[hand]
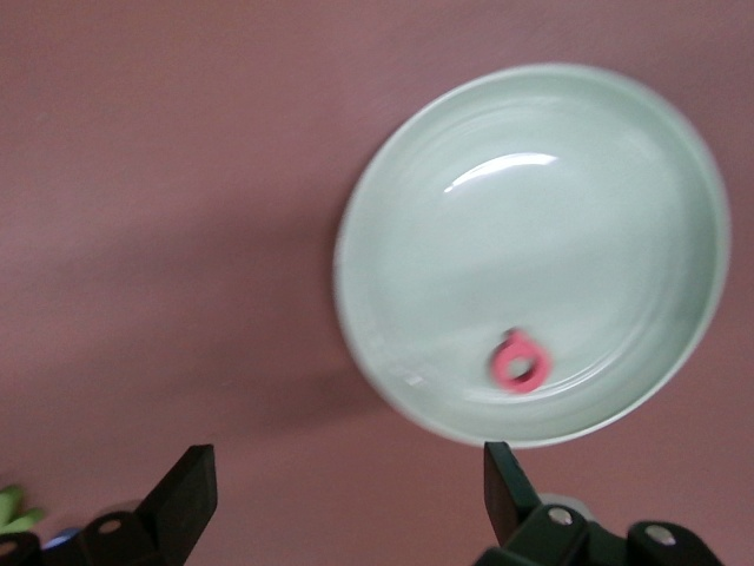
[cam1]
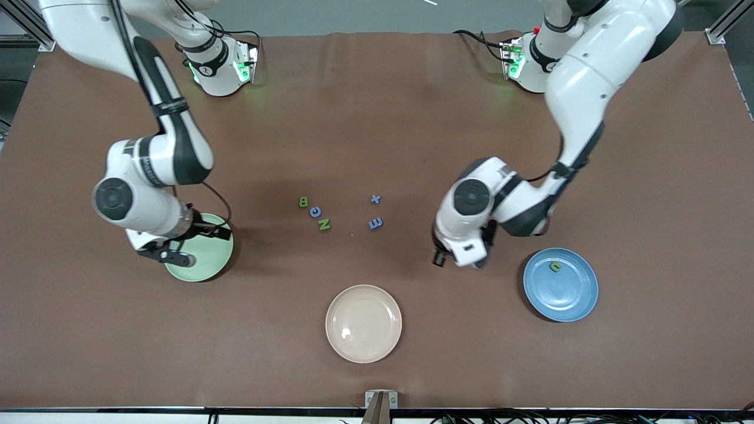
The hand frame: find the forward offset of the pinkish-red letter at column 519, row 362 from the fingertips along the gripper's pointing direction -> 10.1 cm.
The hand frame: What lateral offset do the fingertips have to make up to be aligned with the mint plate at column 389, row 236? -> 1.7 cm to the right.
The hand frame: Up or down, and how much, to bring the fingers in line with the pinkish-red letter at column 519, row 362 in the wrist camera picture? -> 0.3 cm up.
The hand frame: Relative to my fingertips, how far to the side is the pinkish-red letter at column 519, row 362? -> 9.3 cm to the right.
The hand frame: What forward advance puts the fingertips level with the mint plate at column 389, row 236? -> 9.2 cm.
